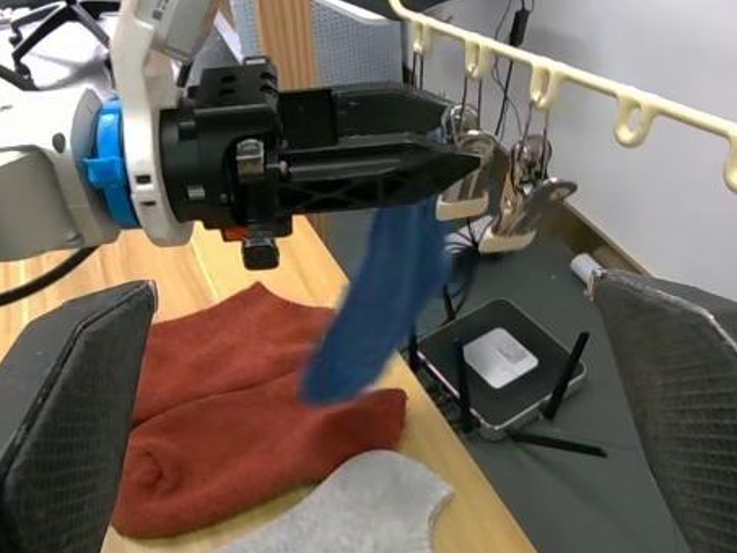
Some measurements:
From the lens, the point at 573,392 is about 1.151 m away.
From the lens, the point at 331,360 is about 0.311 m away.
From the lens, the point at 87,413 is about 0.075 m away.
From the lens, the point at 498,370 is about 1.145 m away.
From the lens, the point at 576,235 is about 1.379 m away.
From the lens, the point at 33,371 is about 0.070 m away.
